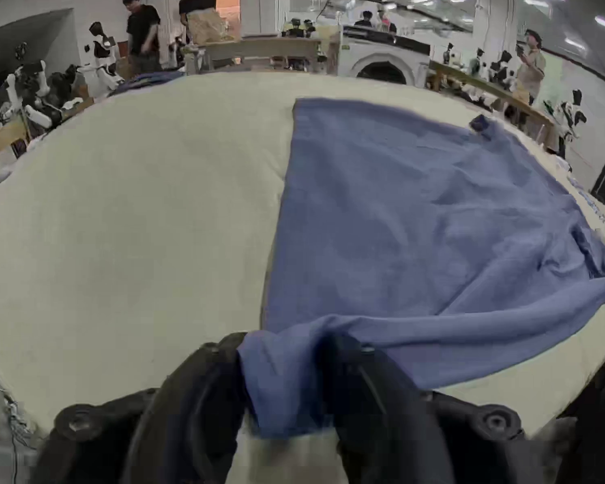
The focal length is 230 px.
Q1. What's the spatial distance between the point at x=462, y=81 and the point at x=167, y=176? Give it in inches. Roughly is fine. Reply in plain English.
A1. Approximately 71 inches.

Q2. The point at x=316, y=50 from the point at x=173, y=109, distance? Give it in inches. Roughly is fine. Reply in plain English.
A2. ~51 inches

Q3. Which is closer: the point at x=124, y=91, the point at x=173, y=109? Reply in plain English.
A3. Pretty sure it's the point at x=173, y=109.

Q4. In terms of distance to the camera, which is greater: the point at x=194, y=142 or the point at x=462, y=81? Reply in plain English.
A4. the point at x=462, y=81

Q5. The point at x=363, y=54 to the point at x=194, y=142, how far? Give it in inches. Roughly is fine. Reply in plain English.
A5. The distance is about 53 inches.

